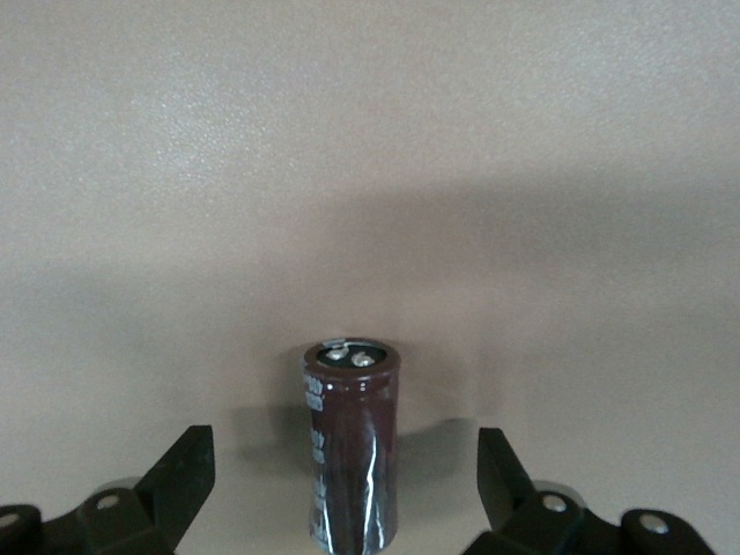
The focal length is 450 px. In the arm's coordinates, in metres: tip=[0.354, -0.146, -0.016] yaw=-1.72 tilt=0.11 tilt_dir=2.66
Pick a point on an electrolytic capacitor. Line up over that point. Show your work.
Electrolytic capacitor: pixel (350, 375)
Where the gripper would land: (345, 451)
Error right in the picture ≈ 0.007 m
Error up in the picture ≈ 0.043 m
Picture right, in the arm's axes = (cos(yaw), sin(yaw)) = (cos(-1.72), sin(-1.72)) = (-0.149, -0.989)
Picture up, in the arm's axes = (-sin(yaw), cos(yaw)) = (0.989, -0.149)
Move = error right · picture right + error up · picture up = 0.007 · (-0.149, -0.989) + 0.043 · (0.989, -0.149) = (0.041, -0.013) m
Target = tip + move = (0.354, -0.146) + (0.041, -0.013) = (0.395, -0.159) m
Distance to move = √(0.041² + (-0.013)²) = 0.043 m
Lined up before the move (within 0.02 m)? 0.043 ≥ 0.02, so no
